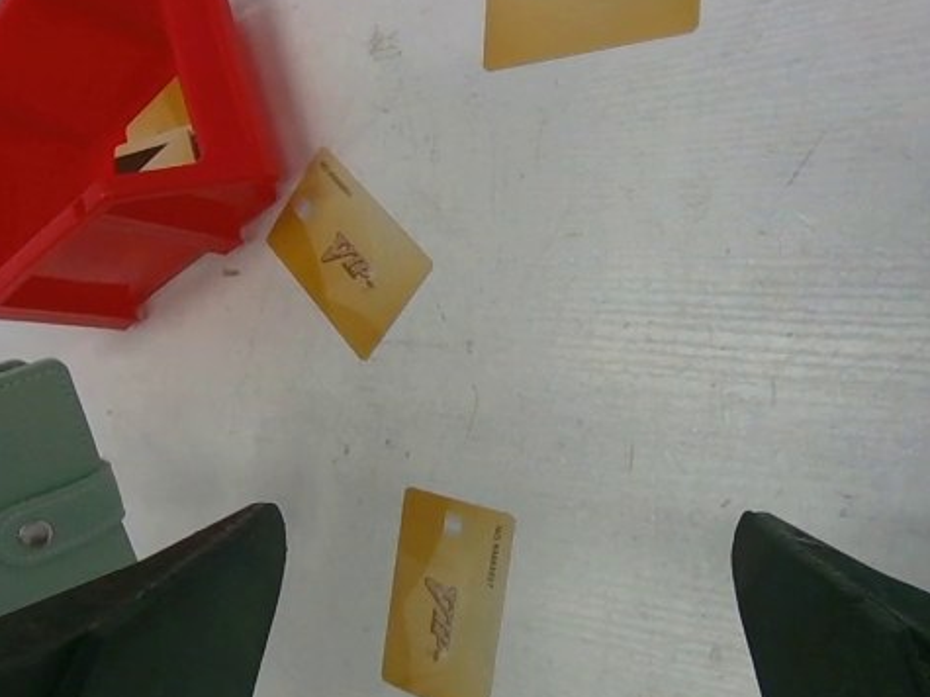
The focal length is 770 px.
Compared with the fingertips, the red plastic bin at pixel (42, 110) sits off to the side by 24 cm left.
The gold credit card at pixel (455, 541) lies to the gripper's left.
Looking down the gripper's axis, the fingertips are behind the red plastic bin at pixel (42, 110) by 29 cm.
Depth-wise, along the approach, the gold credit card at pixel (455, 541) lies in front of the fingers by 8 cm.
